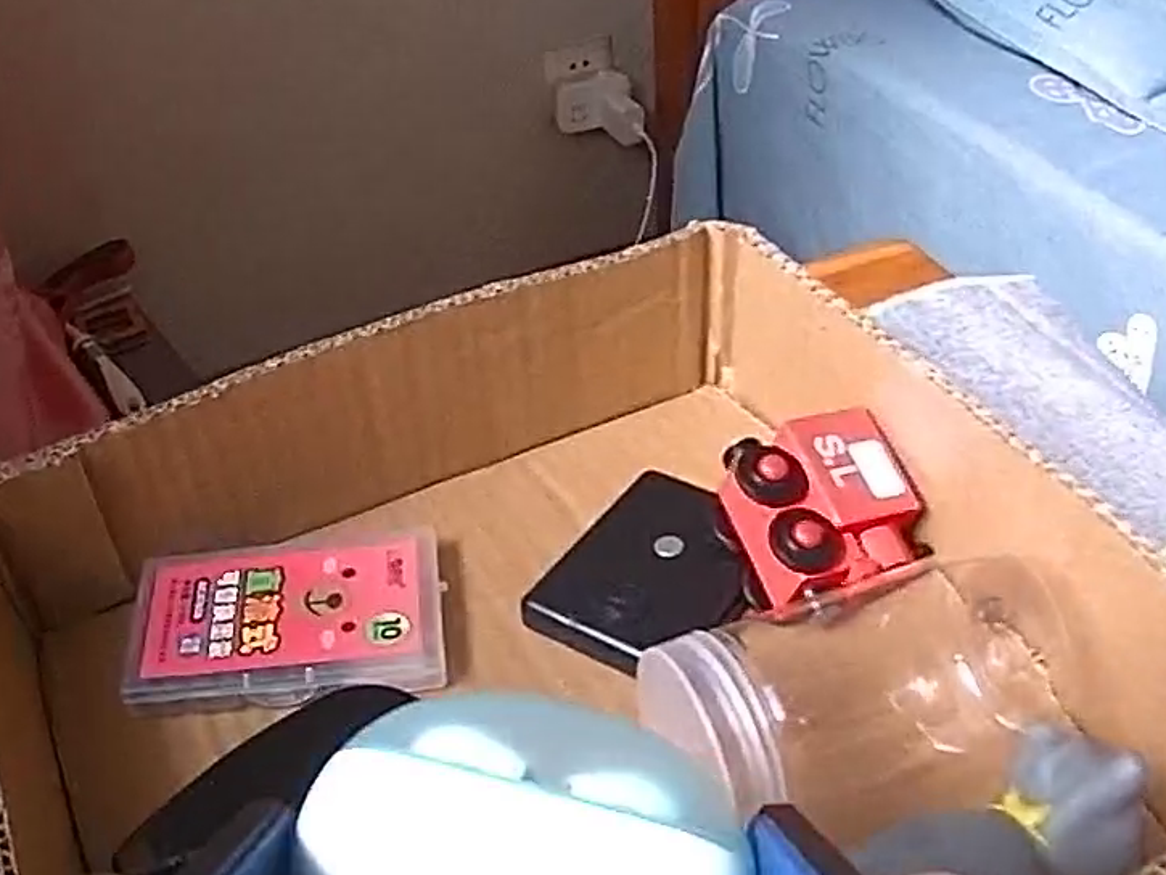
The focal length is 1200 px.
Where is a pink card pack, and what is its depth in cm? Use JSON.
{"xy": [290, 623], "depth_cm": 32.0}
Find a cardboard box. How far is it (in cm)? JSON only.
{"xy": [377, 414], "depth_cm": 35.3}
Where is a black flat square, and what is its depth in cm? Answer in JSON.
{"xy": [634, 579], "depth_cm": 32.6}
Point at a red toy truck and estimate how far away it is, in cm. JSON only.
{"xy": [821, 510], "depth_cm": 30.9}
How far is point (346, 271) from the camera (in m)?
1.294
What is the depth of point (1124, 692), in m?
0.262
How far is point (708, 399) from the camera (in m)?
0.401
